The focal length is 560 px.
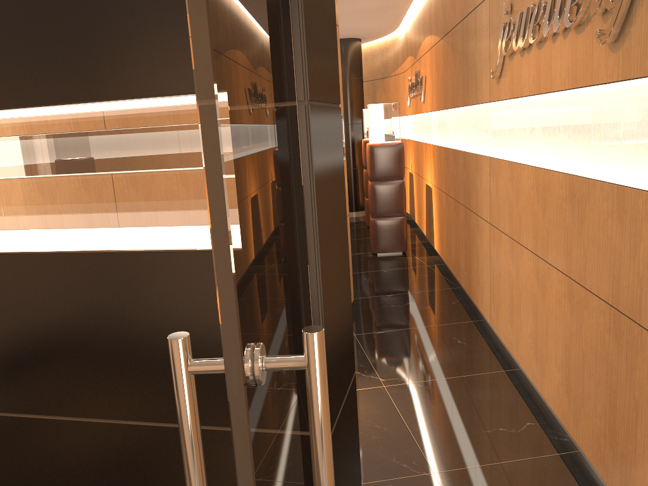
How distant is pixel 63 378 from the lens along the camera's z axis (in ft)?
5.51

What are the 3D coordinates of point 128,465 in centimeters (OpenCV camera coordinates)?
(-59, 67, 169)

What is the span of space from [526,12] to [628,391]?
2069mm

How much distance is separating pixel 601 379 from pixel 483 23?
9.39 feet

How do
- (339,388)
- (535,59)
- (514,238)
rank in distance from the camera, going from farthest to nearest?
(514,238)
(535,59)
(339,388)

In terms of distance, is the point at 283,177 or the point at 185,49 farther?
the point at 185,49

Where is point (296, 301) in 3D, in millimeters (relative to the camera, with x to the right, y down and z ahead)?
(-53, 113, 1086)

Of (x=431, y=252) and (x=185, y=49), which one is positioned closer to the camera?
(x=185, y=49)

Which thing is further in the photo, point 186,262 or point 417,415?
point 417,415

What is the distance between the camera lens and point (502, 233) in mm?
4031

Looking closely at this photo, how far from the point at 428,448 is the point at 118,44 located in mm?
2551

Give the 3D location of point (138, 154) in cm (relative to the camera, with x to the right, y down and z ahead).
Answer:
(-49, -23, 147)

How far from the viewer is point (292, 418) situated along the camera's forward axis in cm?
92

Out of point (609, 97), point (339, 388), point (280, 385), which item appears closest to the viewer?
point (280, 385)

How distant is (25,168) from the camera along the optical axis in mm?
1558

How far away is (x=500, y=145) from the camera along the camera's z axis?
397 cm

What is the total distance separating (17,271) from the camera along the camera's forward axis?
1632 mm

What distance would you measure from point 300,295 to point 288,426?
0.36 m

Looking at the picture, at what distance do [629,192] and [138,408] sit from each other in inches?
75.7

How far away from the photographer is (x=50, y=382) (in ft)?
5.55

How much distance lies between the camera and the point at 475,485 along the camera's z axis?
273 centimetres

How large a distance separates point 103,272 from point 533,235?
257 centimetres

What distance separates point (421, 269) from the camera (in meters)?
6.77
